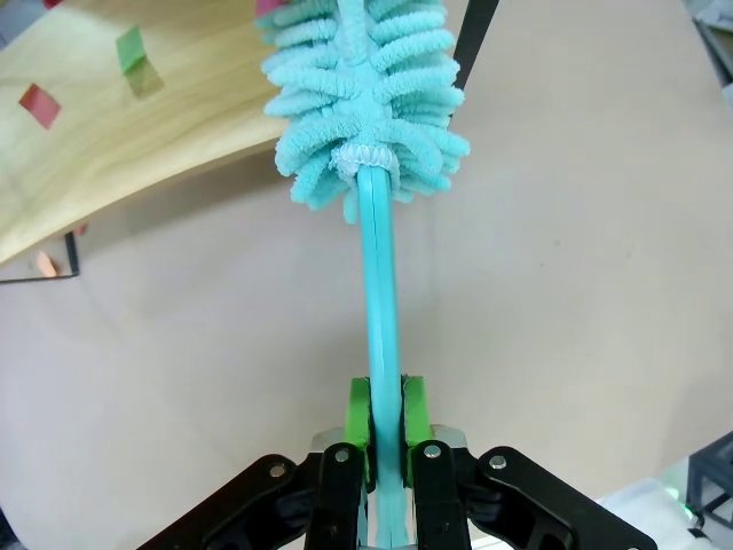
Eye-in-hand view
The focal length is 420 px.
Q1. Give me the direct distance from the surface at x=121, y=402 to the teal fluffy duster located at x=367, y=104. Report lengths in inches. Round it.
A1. Around 17 in.

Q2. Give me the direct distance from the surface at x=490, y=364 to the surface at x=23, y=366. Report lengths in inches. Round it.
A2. Around 22 in.

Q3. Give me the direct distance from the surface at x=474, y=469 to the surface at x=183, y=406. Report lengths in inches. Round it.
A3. Around 15 in.

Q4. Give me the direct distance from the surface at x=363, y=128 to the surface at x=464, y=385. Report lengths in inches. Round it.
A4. Around 12 in.

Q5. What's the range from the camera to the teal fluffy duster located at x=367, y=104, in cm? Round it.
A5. About 12 cm.

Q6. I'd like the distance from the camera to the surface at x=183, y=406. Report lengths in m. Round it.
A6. That's 0.39 m.

